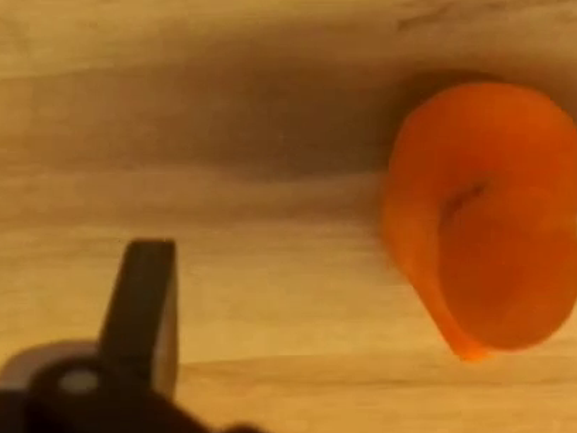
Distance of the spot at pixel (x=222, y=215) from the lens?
21.6 cm
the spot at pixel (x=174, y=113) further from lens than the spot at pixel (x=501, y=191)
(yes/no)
Yes
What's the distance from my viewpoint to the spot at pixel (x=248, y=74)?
19.7 cm
